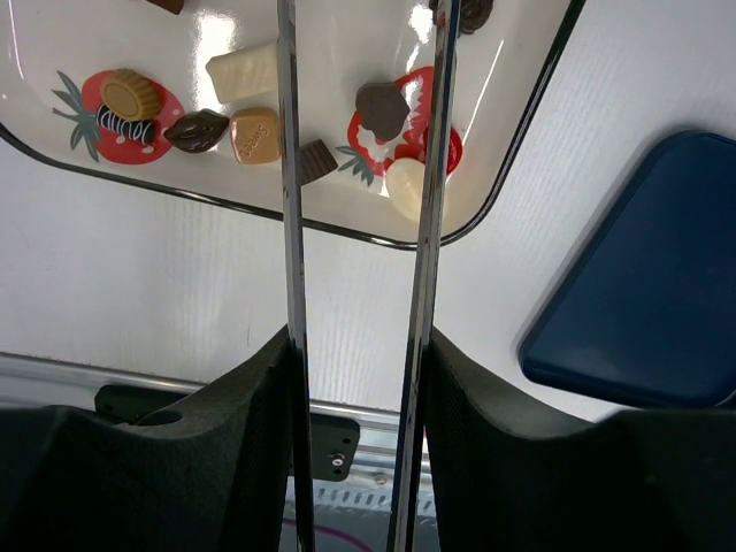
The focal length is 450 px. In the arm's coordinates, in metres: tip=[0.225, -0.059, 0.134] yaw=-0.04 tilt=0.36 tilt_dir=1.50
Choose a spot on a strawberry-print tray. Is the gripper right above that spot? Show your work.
Strawberry-print tray: at (62, 45)
Going straight down, the gripper lands at: (358, 205)
Error right in the picture ≈ -0.139 m
Error up in the picture ≈ 0.079 m
Picture right, in the arm's axes = (cos(yaw), sin(yaw)) = (cos(-0.04), sin(-0.04)) = (0.999, -0.040)
Picture up, in the arm's axes = (-sin(yaw), cos(yaw)) = (0.040, 0.999)
Move = error right · picture right + error up · picture up = -0.139 · (0.999, -0.040) + 0.079 · (0.040, 0.999) = (-0.136, 0.084) m
New position = tip + move = (0.225, -0.059) + (-0.136, 0.084) = (0.089, 0.025) m
Length of the move = √((-0.136)² + 0.084²) = 0.160 m
Lined up (within 0.02 m)? 0.160 ≥ 0.02, so no
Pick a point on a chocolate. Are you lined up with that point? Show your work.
Chocolate: at (198, 131)
Going straight down, the gripper lands at: (358, 205)
Error right in the picture ≈ -0.080 m
Error up in the picture ≈ 0.042 m
Picture right, in the arm's axes = (cos(yaw), sin(yaw)) = (cos(-0.04), sin(-0.04)) = (0.999, -0.040)
Picture up, in the arm's axes = (-sin(yaw), cos(yaw)) = (0.040, 0.999)
Move = error right · picture right + error up · picture up = -0.080 · (0.999, -0.040) + 0.042 · (0.040, 0.999) = (-0.078, 0.045) m
New position = tip + move = (0.225, -0.059) + (-0.078, 0.045) = (0.147, -0.014) m
Length of the move = √((-0.078)² + 0.045²) = 0.090 m
Lined up (within 0.02 m)? 0.090 ≥ 0.02, so no
